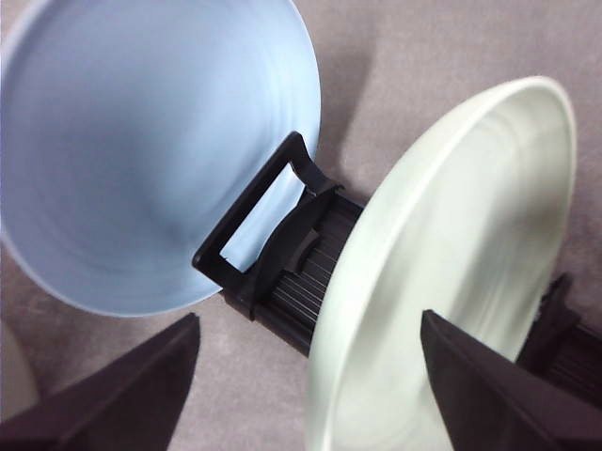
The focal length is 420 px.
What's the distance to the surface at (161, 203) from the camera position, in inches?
The depth is 10.1 in.
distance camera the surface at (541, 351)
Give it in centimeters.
Somewhere near 25.1 cm.
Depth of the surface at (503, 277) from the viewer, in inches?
The camera is 9.6 in from the surface at (503, 277).
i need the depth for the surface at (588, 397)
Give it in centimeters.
The depth is 25.0 cm.
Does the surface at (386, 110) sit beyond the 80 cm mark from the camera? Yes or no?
No.
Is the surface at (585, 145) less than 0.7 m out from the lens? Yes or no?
Yes.
